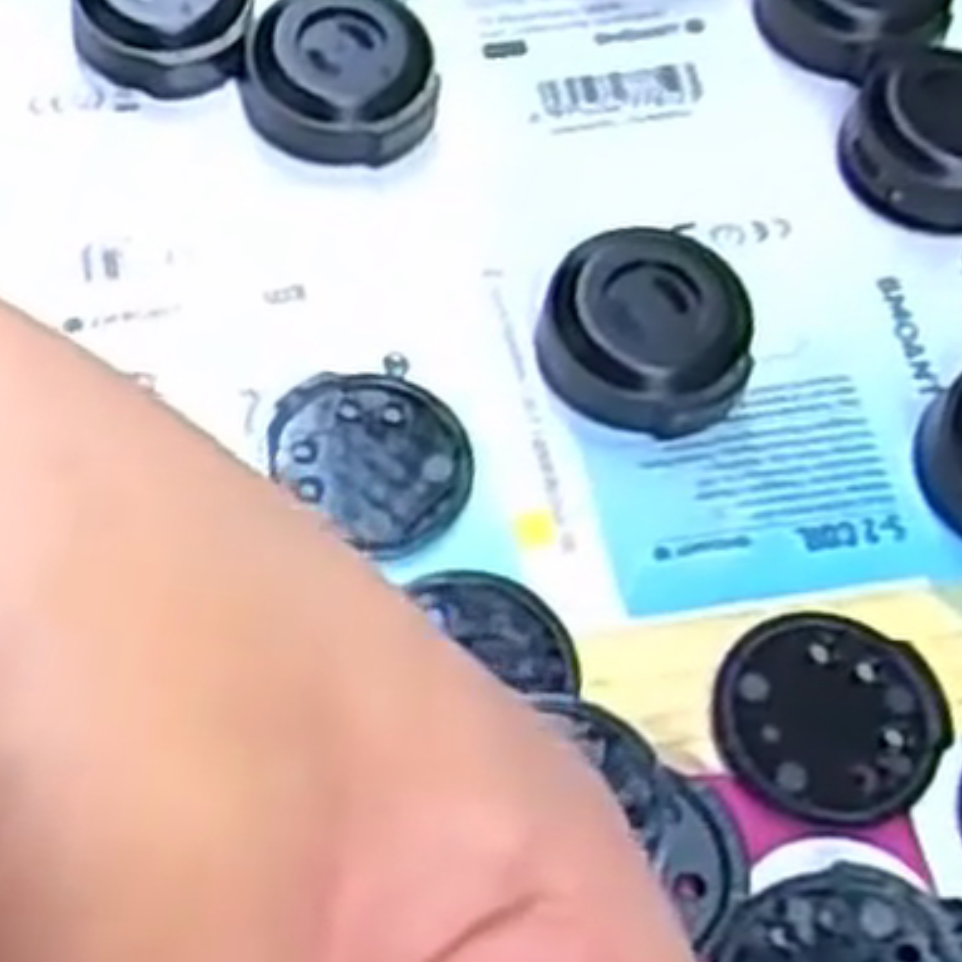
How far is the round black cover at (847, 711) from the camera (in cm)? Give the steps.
Opposite edges: (711, 727), (954, 727)
True size ≈ 3.2 cm
Apparent size = 954 − 711 = 243 px
Focal length ≈ 1880 px
Depth = focal length × true size / apparent size = 1880 × 3.2 / 243 = 24.8 cm
